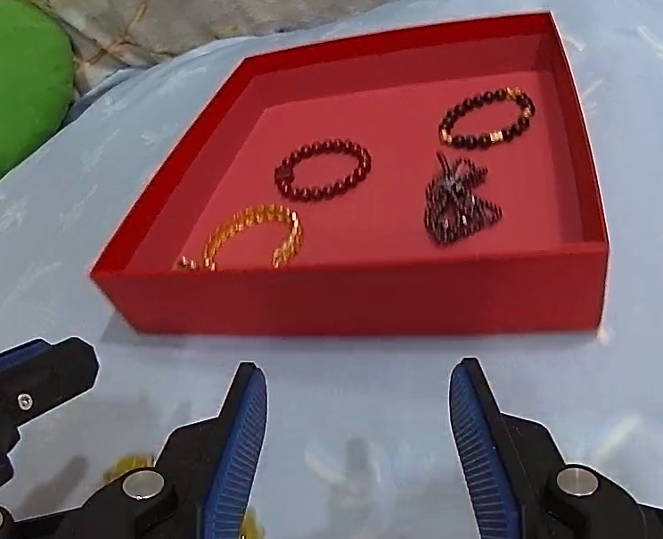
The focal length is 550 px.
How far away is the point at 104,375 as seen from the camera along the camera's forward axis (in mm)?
279

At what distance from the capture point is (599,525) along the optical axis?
66 millimetres

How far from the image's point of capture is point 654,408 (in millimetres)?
177

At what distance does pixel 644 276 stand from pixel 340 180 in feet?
0.626

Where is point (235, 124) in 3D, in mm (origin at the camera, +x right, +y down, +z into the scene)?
(-73, -108, 403)

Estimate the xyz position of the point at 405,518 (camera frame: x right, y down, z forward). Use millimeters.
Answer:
(26, 90, 184)

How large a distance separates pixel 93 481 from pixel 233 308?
0.362 feet

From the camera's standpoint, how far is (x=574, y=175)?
28.0 cm

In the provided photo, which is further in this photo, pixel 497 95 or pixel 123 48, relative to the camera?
pixel 123 48

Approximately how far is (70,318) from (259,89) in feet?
0.768

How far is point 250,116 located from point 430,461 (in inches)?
12.45

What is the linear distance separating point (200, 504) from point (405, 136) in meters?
0.311

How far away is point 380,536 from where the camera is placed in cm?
18.2

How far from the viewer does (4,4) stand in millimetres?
587

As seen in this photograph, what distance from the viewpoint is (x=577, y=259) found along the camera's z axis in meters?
0.183

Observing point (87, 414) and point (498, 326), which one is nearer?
point (498, 326)

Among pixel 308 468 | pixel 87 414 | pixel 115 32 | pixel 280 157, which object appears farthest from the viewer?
pixel 115 32

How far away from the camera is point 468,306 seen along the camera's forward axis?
213 millimetres

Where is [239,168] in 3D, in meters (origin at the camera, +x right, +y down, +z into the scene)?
(-0.067, -0.072, 0.390)

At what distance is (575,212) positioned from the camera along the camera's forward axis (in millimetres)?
261

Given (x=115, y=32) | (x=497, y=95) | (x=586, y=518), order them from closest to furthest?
(x=586, y=518), (x=497, y=95), (x=115, y=32)

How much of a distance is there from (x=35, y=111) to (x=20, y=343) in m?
0.374

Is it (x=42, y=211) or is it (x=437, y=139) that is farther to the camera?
(x=42, y=211)
